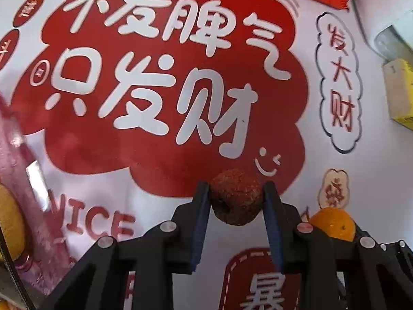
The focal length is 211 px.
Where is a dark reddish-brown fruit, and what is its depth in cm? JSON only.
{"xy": [234, 194], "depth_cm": 11.0}
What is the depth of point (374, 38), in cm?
26.2
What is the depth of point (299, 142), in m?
0.208
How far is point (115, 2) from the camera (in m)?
0.177
